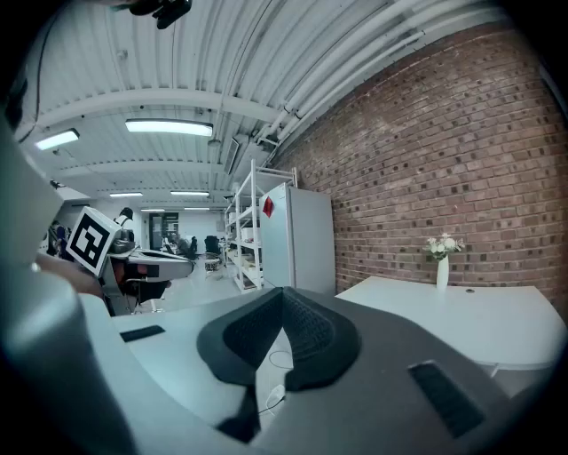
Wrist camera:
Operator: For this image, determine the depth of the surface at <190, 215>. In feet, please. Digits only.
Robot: 15.1
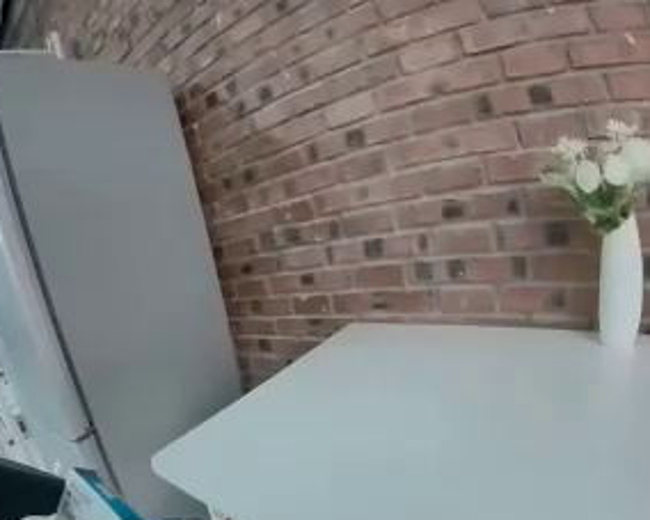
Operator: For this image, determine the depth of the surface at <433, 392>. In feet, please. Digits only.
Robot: 1.6
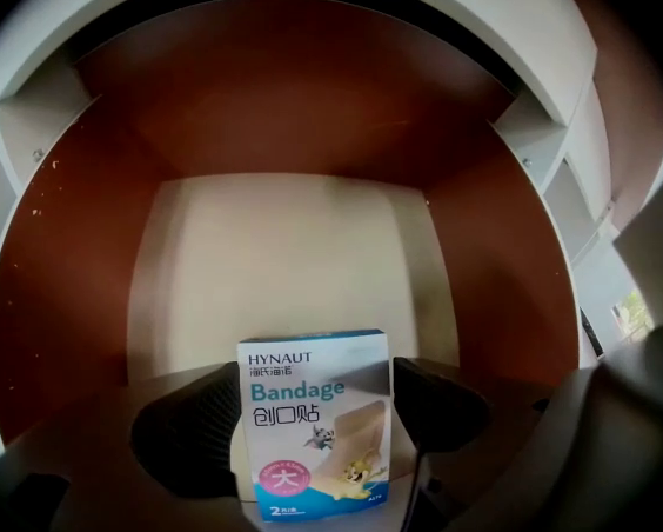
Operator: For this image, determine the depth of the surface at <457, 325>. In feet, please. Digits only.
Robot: 0.5
